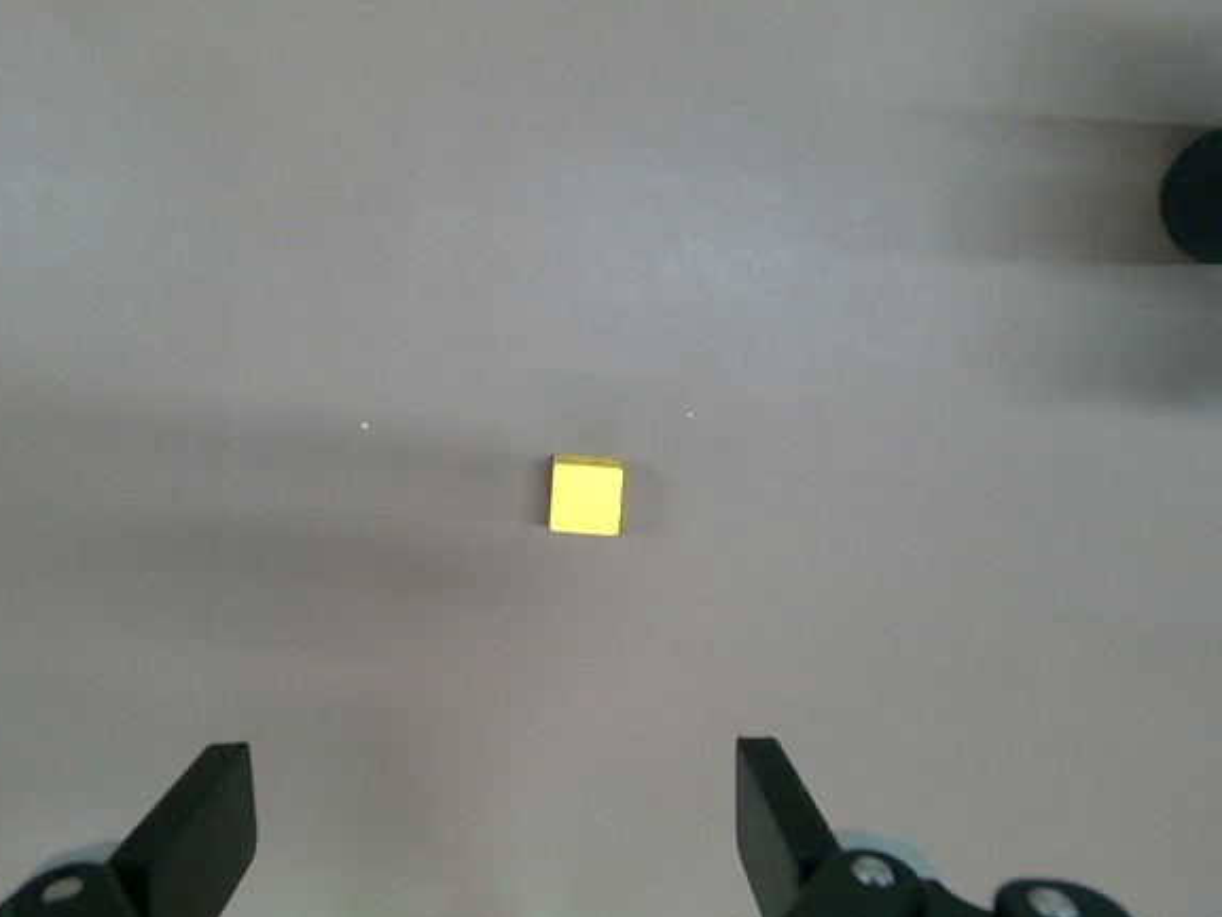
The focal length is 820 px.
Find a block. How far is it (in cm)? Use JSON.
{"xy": [585, 496], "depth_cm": 58.5}
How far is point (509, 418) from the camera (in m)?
0.623
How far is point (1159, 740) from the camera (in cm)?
64.5
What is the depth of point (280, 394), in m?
0.625
